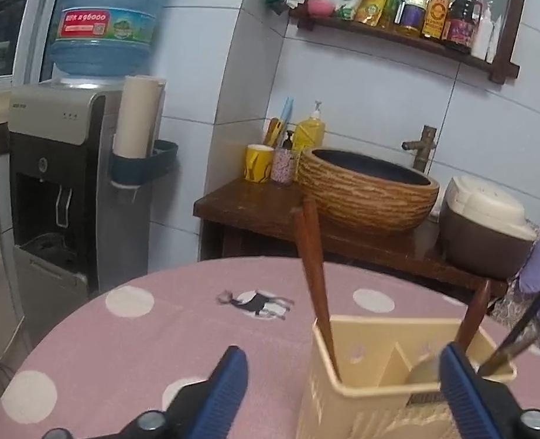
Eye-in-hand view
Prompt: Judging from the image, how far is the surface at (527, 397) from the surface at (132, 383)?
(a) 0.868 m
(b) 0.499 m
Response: b

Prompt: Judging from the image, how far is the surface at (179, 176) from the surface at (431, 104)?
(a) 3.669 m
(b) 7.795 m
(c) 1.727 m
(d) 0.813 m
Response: d

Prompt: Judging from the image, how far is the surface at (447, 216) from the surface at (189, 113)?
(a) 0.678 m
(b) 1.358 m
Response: a

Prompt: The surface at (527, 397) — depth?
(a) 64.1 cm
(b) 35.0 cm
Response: b

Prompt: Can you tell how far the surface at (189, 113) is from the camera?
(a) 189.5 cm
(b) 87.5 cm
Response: b

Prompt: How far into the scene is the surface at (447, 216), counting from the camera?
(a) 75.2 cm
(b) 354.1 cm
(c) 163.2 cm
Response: a

